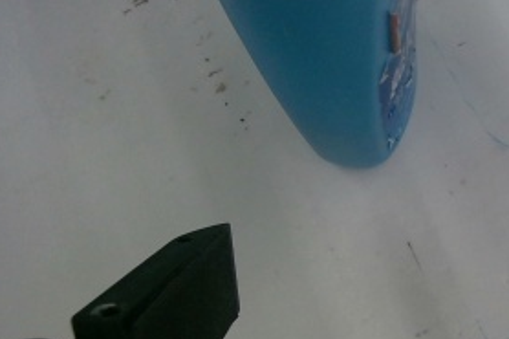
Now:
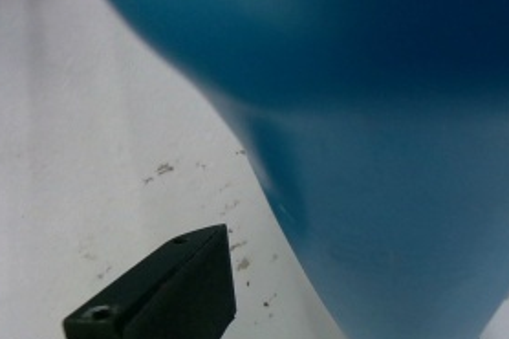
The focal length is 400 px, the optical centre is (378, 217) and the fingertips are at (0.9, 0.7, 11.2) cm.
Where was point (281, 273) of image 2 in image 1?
[253, 96]
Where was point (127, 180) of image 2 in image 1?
[107, 9]
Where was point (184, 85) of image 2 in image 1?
out of view
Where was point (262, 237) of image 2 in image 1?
[235, 65]
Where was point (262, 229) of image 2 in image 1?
[235, 59]
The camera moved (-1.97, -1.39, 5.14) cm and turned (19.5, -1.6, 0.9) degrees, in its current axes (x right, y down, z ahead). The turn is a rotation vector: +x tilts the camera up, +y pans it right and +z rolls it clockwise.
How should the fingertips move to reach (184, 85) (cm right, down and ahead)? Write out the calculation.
Same point in image 1: out of view, so can't triangulate
Estimated depth ≈ 23.5 cm
Right of the camera = (x − centre x) × depth / focal length = (184 − 378) × 23.5 / 400 = -11.4 cm
Down from the camera = (y − centre y) × depth / focal length = (85 − 217) × 23.5 / 400 = -7.8 cm
Offset = (right, down, depth) − fingertips = (-11.4, -7.8, 23.5) − (0.9, 0.7, 11.2) = (-12.3, -8.5, 12.3) cm
Between the fingers? no
